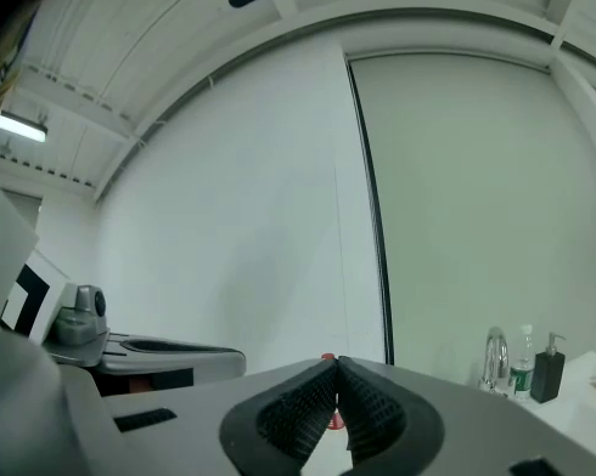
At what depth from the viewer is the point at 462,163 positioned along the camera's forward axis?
57.4cm

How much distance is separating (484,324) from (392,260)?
45.3cm

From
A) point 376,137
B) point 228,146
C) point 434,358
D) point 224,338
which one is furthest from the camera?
point 228,146

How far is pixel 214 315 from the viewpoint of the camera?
0.717 m

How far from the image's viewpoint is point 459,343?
442 millimetres

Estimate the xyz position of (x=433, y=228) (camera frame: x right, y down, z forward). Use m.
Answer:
(0.507, -0.050, 0.582)

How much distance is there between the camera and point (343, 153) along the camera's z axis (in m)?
0.593

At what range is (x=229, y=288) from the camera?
27.50 inches

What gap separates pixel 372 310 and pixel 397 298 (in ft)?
0.667

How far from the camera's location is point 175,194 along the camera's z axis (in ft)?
3.458

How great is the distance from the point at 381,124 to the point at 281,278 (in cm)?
82.9

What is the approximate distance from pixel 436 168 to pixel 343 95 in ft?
1.598

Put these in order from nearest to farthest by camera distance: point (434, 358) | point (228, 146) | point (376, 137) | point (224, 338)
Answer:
point (434, 358) < point (224, 338) < point (376, 137) < point (228, 146)

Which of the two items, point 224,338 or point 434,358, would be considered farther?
point 224,338

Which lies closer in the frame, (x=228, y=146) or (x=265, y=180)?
(x=265, y=180)

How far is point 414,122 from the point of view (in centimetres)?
70.2

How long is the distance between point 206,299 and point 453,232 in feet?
3.442

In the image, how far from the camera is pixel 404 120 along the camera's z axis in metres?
0.723

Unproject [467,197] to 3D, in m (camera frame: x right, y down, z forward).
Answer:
(0.657, -0.191, 0.543)

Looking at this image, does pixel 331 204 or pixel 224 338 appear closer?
pixel 331 204

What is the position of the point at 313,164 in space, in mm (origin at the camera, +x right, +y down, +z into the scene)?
(47, -259, 635)

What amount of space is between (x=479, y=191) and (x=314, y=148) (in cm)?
68.4

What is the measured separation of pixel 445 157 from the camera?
2.005ft
